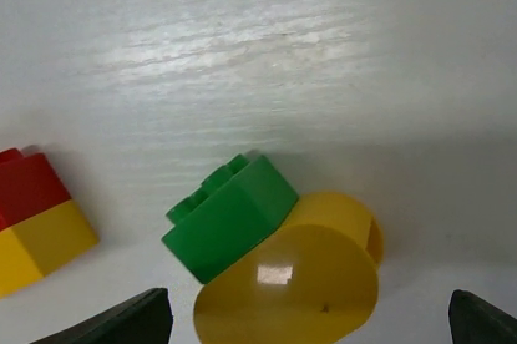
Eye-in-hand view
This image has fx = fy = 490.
[request] If you sort the green brick @ column 246, row 200 and the yellow brick @ column 15, row 257 by negative x ascending, which is at index 0, the green brick @ column 246, row 200 or the yellow brick @ column 15, row 257?
[reply] the green brick
[request] If I nudge the yellow brick @ column 15, row 257 away from the green brick @ column 246, row 200, which way does it travel in the photo, left or right?
[reply] left
